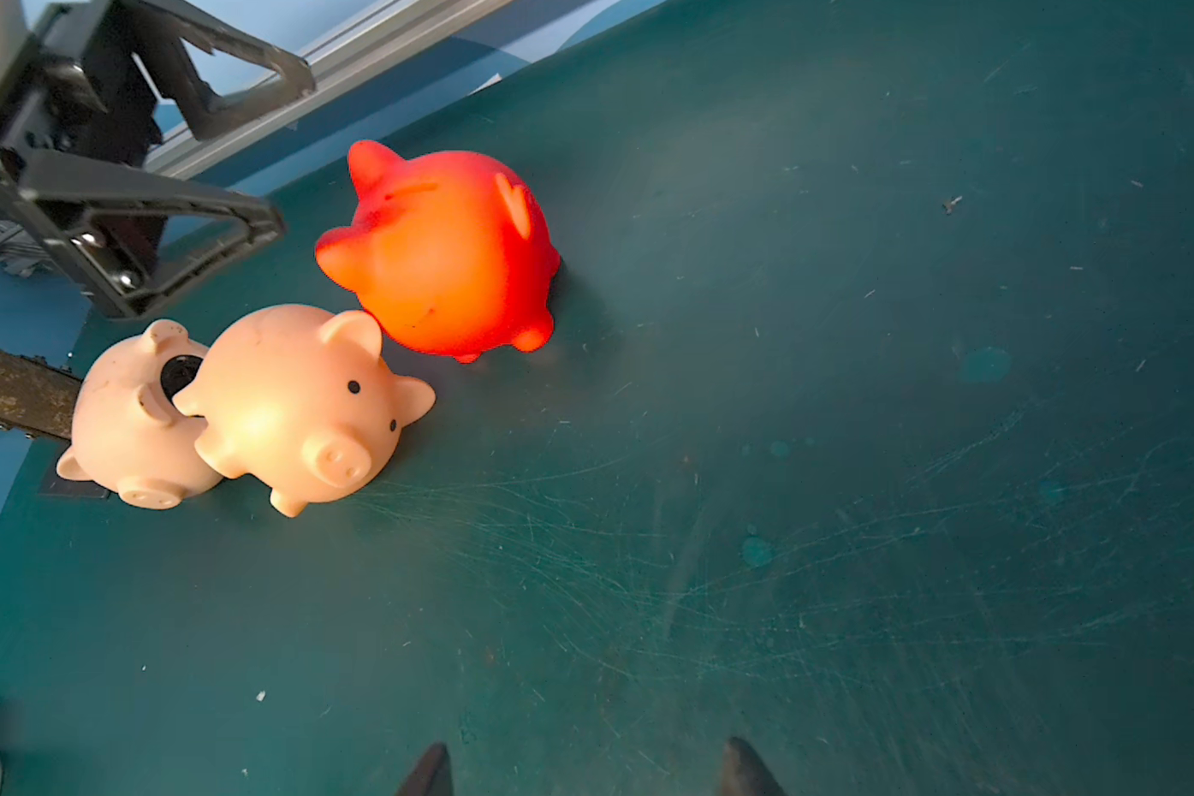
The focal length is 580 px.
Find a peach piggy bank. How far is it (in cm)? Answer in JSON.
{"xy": [300, 396], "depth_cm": 31.3}
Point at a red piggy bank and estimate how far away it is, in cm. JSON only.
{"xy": [448, 261], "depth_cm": 30.5}
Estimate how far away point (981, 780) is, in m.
0.195
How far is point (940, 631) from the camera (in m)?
0.216
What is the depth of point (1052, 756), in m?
0.190
